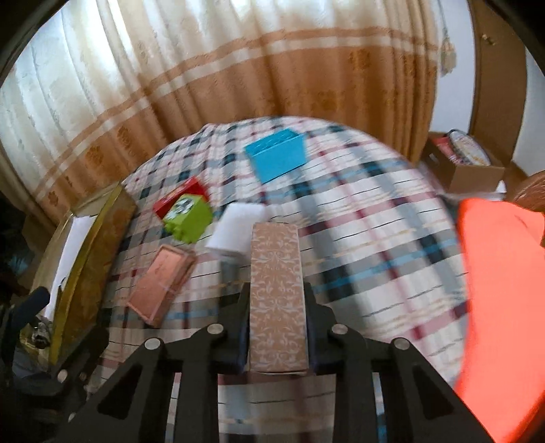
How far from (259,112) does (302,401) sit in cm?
57.4

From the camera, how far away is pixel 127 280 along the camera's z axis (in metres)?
0.192

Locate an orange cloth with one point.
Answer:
[504,306]

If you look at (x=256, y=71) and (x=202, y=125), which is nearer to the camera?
(x=256, y=71)

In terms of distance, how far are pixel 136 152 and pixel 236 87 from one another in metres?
0.387

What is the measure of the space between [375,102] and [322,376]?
736mm

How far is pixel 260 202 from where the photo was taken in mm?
213

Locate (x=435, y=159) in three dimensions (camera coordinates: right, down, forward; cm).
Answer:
(65.1, -30.2, 61.8)

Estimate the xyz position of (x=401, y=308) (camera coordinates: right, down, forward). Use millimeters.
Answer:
(82, 48, 112)

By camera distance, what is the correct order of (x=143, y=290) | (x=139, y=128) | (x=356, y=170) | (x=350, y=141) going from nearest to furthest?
1. (x=143, y=290)
2. (x=356, y=170)
3. (x=350, y=141)
4. (x=139, y=128)

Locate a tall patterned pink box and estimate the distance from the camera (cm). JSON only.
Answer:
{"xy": [277, 296], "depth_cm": 9.0}

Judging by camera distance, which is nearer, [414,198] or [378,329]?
[378,329]

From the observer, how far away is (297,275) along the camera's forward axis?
0.316 ft

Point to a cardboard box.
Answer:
(463,166)

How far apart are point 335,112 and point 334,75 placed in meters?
0.132

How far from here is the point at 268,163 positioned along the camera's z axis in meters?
0.215

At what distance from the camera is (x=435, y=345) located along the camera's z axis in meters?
0.087

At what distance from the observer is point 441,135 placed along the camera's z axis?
627mm

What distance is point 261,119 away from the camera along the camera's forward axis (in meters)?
0.345

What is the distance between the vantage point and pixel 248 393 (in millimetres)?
106
